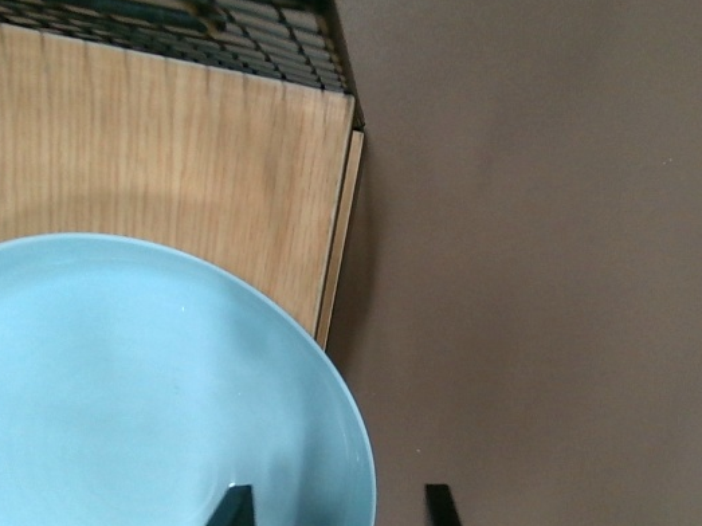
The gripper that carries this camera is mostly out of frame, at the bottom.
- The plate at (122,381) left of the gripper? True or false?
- true
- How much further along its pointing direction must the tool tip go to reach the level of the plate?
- approx. 1.2 inches
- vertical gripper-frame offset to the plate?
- 1.3 inches up
